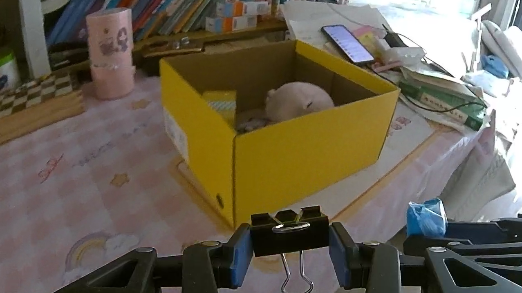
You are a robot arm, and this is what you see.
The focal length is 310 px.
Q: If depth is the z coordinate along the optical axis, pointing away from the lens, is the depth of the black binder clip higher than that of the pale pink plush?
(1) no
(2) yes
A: 1
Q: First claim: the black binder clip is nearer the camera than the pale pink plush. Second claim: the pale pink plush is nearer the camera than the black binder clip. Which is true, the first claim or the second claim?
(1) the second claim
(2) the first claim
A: 2
